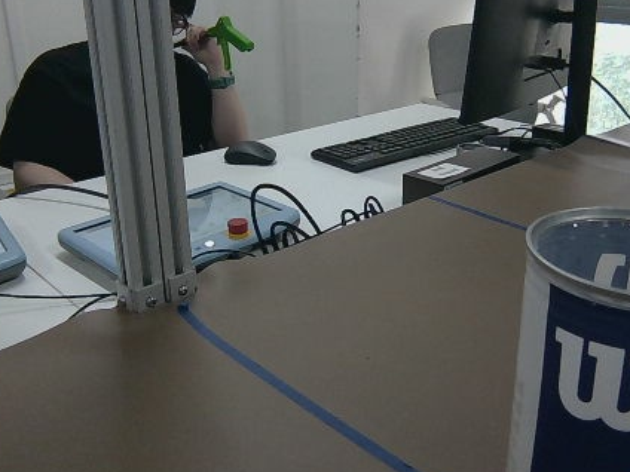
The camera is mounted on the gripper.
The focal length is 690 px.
What's the front-to-back distance from pixel (64, 220) to pixel (341, 77), relative to the camera?
1381mm
Answer this for the image: pixel (346, 140) closer to the camera than pixel (210, 440)? Yes or no?
no
Estimate how far from the lens pixel (141, 257) is.
609mm
Straight-line distance, pixel (327, 321) to pixel (124, 36)?
291mm
